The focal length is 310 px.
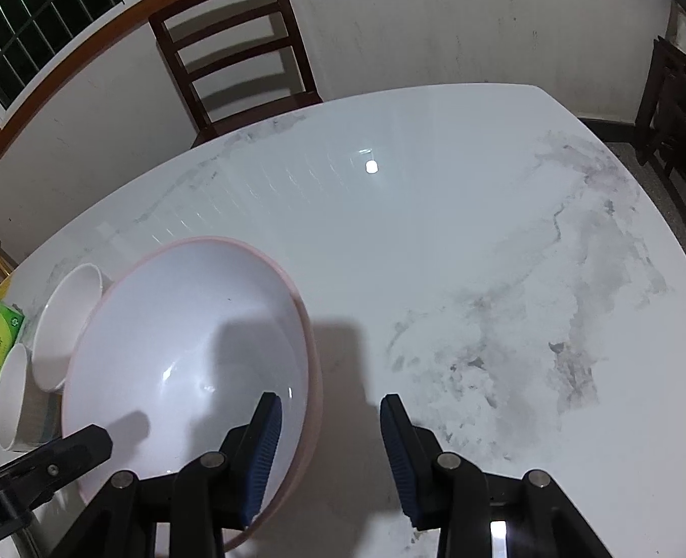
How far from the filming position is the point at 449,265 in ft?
0.672

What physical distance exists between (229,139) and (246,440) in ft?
1.289

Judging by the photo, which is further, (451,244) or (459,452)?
(451,244)

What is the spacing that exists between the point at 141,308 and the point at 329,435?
0.431 ft

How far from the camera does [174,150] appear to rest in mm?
884

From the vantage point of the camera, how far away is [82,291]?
0.211m

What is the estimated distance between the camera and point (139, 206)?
339 millimetres

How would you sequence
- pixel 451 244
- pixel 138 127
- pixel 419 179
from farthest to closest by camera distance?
1. pixel 138 127
2. pixel 419 179
3. pixel 451 244

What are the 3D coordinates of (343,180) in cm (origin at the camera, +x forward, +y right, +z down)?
(27.1, 0.1, -8.9)

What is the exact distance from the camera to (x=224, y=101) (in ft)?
2.660

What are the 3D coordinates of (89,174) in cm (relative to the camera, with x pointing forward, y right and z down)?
(80.1, -90.0, -41.8)

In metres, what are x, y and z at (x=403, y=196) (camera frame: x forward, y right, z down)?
(0.247, 0.049, -0.068)

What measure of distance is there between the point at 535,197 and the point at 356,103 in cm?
24.5

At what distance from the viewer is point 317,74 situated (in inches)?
31.61

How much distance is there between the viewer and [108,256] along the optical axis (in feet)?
0.989

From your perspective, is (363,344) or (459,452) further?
(363,344)

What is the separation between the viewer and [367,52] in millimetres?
766

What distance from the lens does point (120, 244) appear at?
0.306 m

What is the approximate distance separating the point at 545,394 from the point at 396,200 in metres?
0.179

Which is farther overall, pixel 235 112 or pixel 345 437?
pixel 235 112

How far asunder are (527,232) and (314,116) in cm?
28.2

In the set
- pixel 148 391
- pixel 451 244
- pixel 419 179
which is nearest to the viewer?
pixel 148 391

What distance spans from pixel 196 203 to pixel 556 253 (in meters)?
0.341
